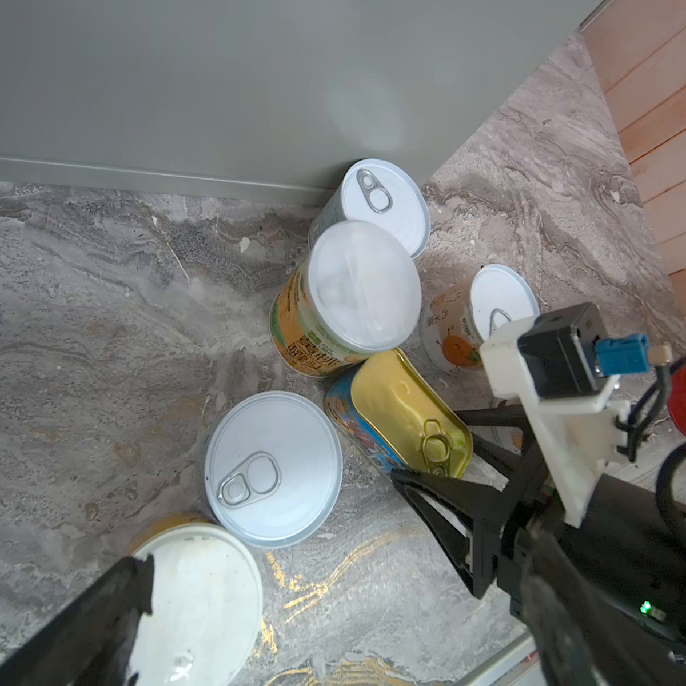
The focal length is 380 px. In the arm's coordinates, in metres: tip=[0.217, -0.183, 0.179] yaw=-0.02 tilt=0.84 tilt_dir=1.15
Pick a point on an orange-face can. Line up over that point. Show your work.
Orange-face can: pixel (501, 298)
Where the gripper would land: (239, 526)
Error right in the image ≈ 0.198 m
Error up in the image ≈ 0.148 m
Image right, in the arm's axes = (cos(yaw), sin(yaw)) = (cos(-0.02), sin(-0.02)) = (1.000, -0.020)
Image up, in the arm's axes = (-sin(yaw), cos(yaw)) = (0.020, 1.000)
Move = error right * image right + error up * image up = 0.198 * (1.000, -0.020) + 0.148 * (0.020, 1.000) = (0.201, 0.144) m
New position = tip + move = (0.217, -0.183) + (0.201, 0.144) = (0.418, -0.039) m
Distance to move = sqrt(0.201^2 + 0.144^2) = 0.247 m
Lined up to begin with (within 0.02 m)? 0.247 >= 0.02, so no
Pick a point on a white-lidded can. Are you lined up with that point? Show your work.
White-lidded can: pixel (198, 599)
Where the gripper would land: (239, 526)
Error right in the image ≈ -0.018 m
Error up in the image ≈ -0.025 m
Image right, in the arm's axes = (cos(yaw), sin(yaw)) = (cos(-0.02), sin(-0.02)) = (1.000, -0.020)
Image up, in the arm's axes = (-sin(yaw), cos(yaw)) = (0.020, 1.000)
Move = error right * image right + error up * image up = -0.018 * (1.000, -0.020) + (-0.025) * (0.020, 1.000) = (-0.018, -0.025) m
New position = tip + move = (0.217, -0.183) + (-0.018, -0.025) = (0.199, -0.208) m
Distance to move = sqrt((-0.018)^2 + (-0.025)^2) = 0.031 m
Lined up (within 0.02 m)? 0.031 >= 0.02, so no
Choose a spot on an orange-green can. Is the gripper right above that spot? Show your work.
Orange-green can: pixel (359, 290)
Where the gripper would land: (239, 526)
Error right in the image ≈ 0.055 m
Error up in the image ≈ 0.116 m
Image right, in the arm's axes = (cos(yaw), sin(yaw)) = (cos(-0.02), sin(-0.02)) = (1.000, -0.020)
Image up, in the arm's axes = (-sin(yaw), cos(yaw)) = (0.020, 1.000)
Move = error right * image right + error up * image up = 0.055 * (1.000, -0.020) + 0.116 * (0.020, 1.000) = (0.057, 0.115) m
New position = tip + move = (0.217, -0.183) + (0.057, 0.115) = (0.274, -0.068) m
Distance to move = sqrt(0.057^2 + 0.115^2) = 0.128 m
Lined up (within 0.02 m)? 0.128 >= 0.02, so no
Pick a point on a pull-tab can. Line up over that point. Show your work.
Pull-tab can: pixel (272, 466)
Where the gripper would land: (239, 526)
Error right in the image ≈ 0.015 m
Error up in the image ≈ 0.026 m
Image right, in the arm's axes = (cos(yaw), sin(yaw)) = (cos(-0.02), sin(-0.02)) = (1.000, -0.020)
Image up, in the arm's axes = (-sin(yaw), cos(yaw)) = (0.020, 1.000)
Move = error right * image right + error up * image up = 0.015 * (1.000, -0.020) + 0.026 * (0.020, 1.000) = (0.016, 0.026) m
New position = tip + move = (0.217, -0.183) + (0.016, 0.026) = (0.233, -0.157) m
Distance to move = sqrt(0.016^2 + 0.026^2) = 0.031 m
Lined up to begin with (within 0.02 m)? 0.031 >= 0.02, so no
